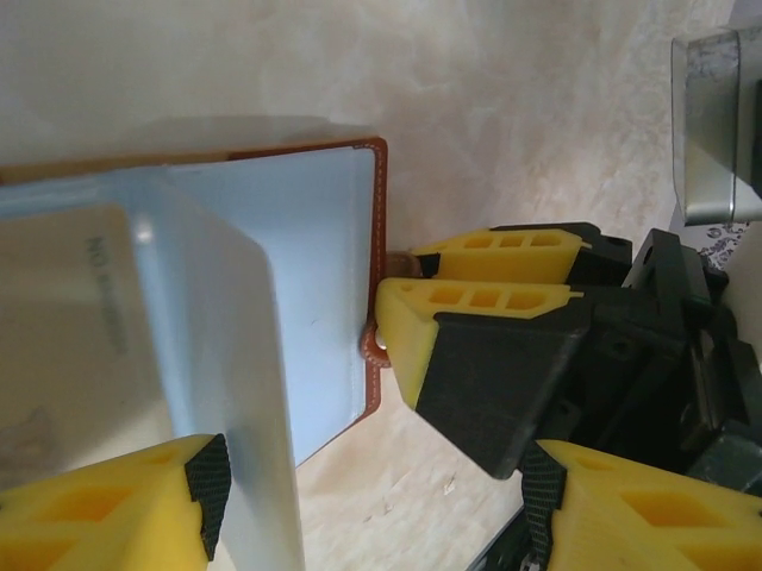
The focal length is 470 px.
Centering the tool tip on the tan credit card @ x=66, y=345 calls for a sideways translation of 6.4 cm left.
To be level with the tan credit card @ x=66, y=345, the gripper must still advance 1.0 cm.
Straight-line range from the fingertips to the blue-grey sleeve page @ x=244, y=357: 3.4 cm.
Judging by the wrist camera, the tool tip reaches alignment with the tan credit card @ x=66, y=345 by moving up.
